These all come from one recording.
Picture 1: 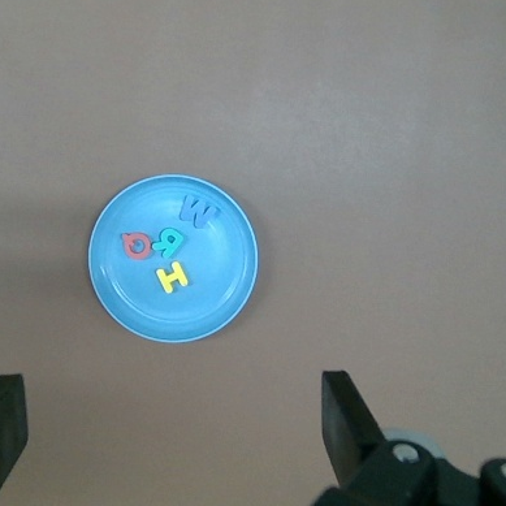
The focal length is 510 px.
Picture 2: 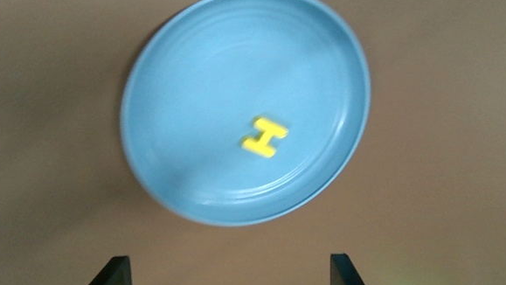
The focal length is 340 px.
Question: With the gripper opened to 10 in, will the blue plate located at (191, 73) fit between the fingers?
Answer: Yep

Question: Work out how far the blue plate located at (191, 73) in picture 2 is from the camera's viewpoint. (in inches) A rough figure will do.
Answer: 10

